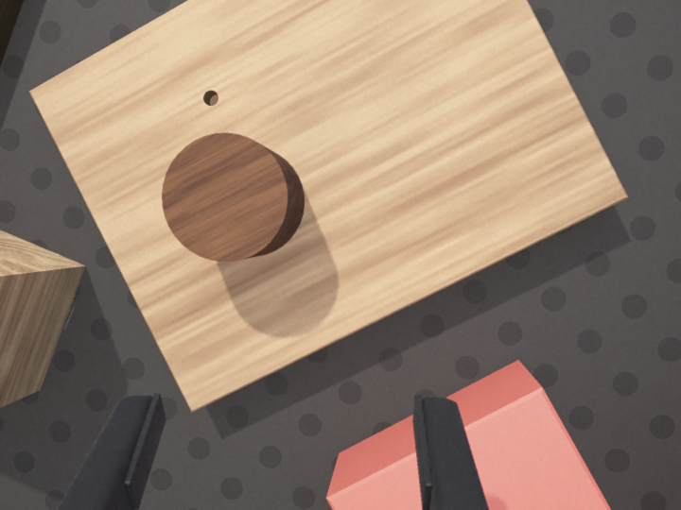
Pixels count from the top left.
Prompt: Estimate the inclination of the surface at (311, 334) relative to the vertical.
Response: 90°.

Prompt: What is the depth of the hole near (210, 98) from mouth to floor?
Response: 6 mm.

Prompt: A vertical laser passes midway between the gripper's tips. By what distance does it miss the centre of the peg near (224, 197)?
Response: 44 mm.

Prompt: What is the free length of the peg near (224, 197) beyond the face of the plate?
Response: 25 mm.

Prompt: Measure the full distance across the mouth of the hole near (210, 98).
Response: 4 mm.

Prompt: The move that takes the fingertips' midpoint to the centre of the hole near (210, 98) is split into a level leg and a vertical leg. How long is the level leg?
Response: 73 mm.

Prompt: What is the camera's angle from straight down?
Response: 6°.

